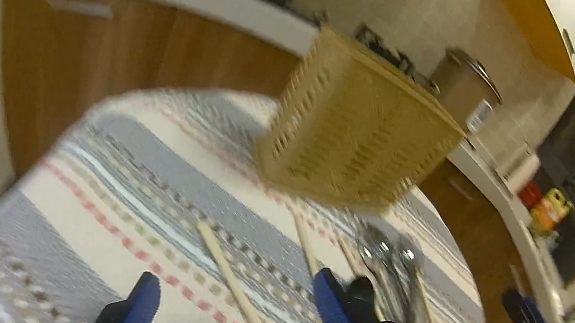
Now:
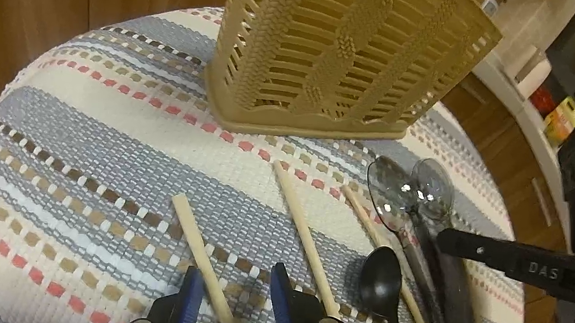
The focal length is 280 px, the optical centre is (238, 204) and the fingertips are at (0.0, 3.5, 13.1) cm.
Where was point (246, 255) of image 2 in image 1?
[273, 263]
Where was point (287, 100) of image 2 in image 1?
[309, 173]
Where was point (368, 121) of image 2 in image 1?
[360, 196]
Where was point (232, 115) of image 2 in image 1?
[271, 176]
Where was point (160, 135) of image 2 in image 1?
[224, 179]
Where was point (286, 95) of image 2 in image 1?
[309, 170]
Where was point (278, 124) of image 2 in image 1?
[300, 189]
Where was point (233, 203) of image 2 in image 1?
[267, 231]
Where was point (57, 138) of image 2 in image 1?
[152, 160]
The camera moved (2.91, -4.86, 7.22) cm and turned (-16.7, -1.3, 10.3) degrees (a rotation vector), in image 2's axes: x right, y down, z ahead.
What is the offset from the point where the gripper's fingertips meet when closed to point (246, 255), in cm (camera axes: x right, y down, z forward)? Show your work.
Same point in image 1: (273, 263)
Lens distortion: small
Without the rotation = (273, 263) rotated by (16.7, 1.3, -10.3) degrees = (281, 173)
Parallax in y = 173 - 255 = -82 px
Pixels from centre = 173 - 204 = -31 px
Depth = (focal length × move down - pixels from centre × move ahead) / parallax = (280 × (-4.86) - (-31) × 7.22) / (-82) = (-1360.8 - (-223.82)) / (-82) = -1136.98 / (-82) = 13.9 cm
Right of the camera = (x - centre x) × depth / focal length = (246 - 238) × 13.9 / 280 = 0.4 cm
Down from the camera = (y - centre y) × depth / focal length = (255 - 204) × 13.9 / 280 = 2.5 cm
Offset = (right, down, depth) - fingertips = (0.4, 2.5, 13.9) - (0.0, 3.5, 13.1) = (0.4, -1.0, 0.8) cm
Would closing now pinch that exact spot? maybe
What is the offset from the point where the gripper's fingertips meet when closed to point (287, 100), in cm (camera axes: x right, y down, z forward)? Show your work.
Same point in image 1: (309, 173)
Lens distortion: too large to triangulate
Depth by eye ≈ 15.6 cm
Right of the camera ≈ 2.9 cm
Down from the camera ≈ -6.2 cm
Offset = (right, down, depth) - fingertips = (2.9, -6.2, 15.6) - (0.0, 3.5, 13.1) = (2.9, -9.7, 2.5) cm
Would closing now pinch that exact spot? no
